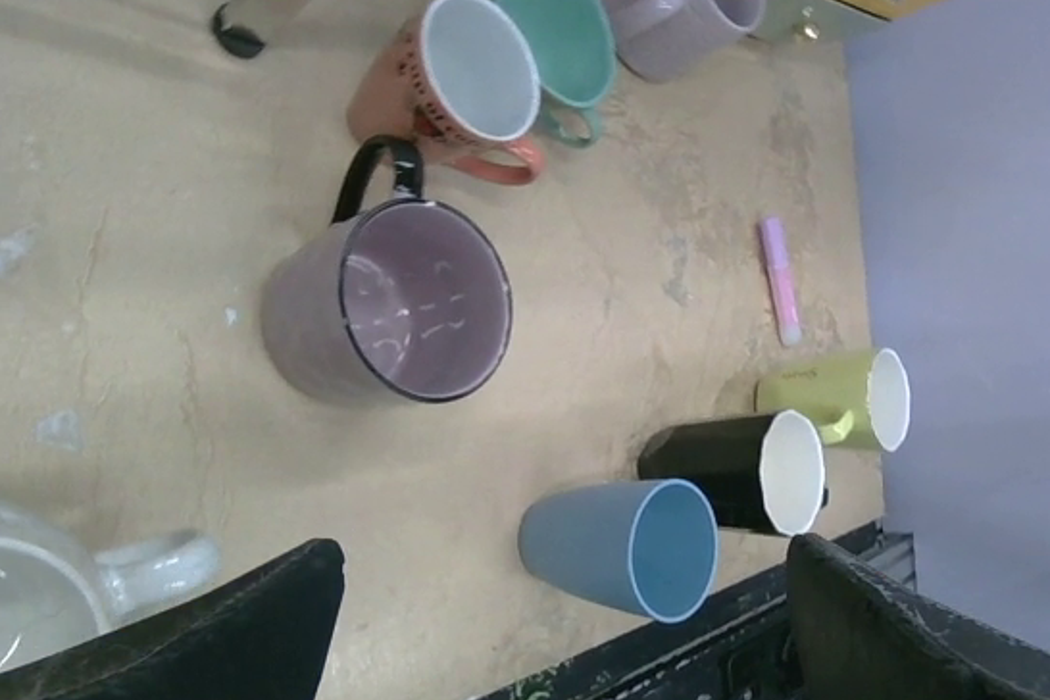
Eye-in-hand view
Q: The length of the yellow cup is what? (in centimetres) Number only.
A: 12.8
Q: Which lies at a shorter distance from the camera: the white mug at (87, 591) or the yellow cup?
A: white mug
